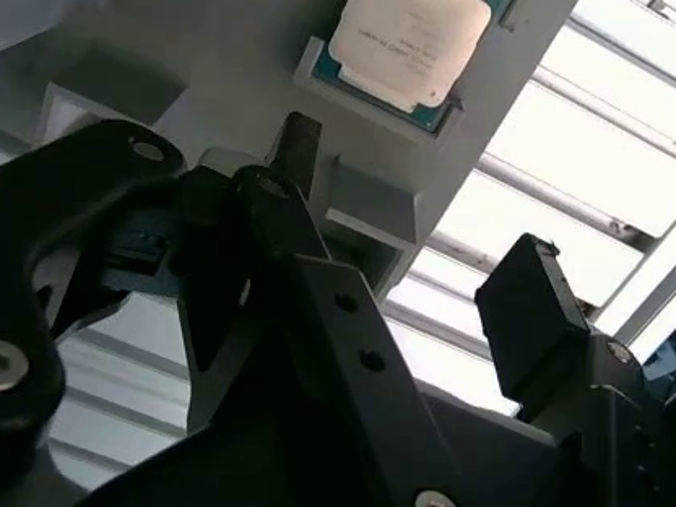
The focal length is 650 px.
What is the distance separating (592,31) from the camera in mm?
220

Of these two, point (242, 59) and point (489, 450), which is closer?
point (489, 450)

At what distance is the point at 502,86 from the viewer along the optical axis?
0.225 meters

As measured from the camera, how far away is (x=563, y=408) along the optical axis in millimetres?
107

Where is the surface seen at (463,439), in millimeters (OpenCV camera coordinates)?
(16, 24, 83)

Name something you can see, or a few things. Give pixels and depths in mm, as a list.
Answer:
- cpu (407,21): 202 mm

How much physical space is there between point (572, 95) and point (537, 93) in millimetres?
14

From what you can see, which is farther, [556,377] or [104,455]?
[104,455]

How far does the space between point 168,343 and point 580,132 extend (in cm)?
20.3

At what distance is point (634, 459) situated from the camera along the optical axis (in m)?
0.084

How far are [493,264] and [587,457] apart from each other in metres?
0.191

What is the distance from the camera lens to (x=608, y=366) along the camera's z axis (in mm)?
110

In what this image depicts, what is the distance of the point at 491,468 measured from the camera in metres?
0.080

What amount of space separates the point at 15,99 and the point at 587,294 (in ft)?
0.795

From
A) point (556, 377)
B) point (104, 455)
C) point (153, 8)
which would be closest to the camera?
point (556, 377)

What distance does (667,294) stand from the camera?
27.2 cm

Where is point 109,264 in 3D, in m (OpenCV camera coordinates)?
(-0.035, 0.002, 0.100)

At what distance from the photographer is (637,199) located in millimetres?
251
